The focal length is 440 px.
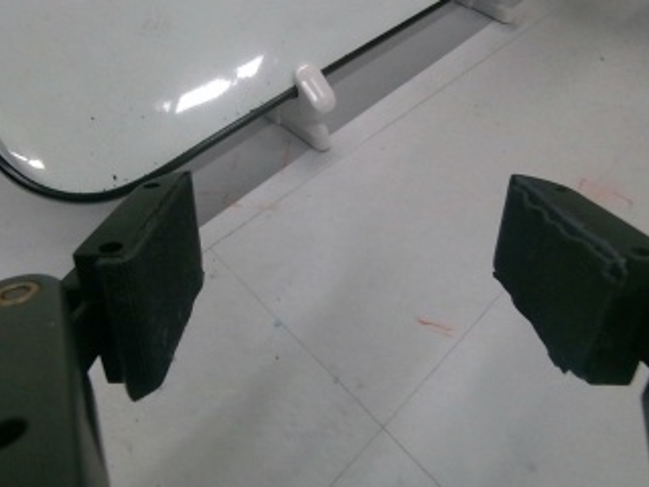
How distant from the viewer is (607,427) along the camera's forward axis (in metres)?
0.15

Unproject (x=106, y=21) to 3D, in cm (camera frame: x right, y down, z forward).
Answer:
(-7.4, -7.5, 14.6)

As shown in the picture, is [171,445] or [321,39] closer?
[171,445]

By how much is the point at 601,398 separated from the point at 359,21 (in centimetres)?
18.3

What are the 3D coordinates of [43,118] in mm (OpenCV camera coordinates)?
(-89, -39, 137)

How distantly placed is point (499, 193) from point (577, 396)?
9.1 centimetres

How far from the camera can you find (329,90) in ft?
0.61

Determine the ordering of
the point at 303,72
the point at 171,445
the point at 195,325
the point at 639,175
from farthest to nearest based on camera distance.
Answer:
the point at 639,175 > the point at 303,72 > the point at 195,325 > the point at 171,445

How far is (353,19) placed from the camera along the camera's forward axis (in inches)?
7.91

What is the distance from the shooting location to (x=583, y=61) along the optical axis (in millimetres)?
265

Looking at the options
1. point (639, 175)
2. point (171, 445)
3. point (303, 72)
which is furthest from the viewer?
point (639, 175)

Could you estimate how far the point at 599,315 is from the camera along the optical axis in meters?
0.08

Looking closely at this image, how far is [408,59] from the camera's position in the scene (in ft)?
0.83

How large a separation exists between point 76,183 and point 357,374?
0.11 metres

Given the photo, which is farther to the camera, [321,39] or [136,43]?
[321,39]

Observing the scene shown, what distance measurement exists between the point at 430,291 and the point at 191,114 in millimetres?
112

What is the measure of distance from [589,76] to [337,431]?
0.815 feet

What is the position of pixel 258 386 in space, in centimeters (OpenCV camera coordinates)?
(-2.2, 4.8, 14.6)

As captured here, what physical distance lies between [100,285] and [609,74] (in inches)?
11.73

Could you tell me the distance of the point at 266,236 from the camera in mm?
180

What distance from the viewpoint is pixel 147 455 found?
0.432ft

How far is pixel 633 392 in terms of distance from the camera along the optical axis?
6.08 inches
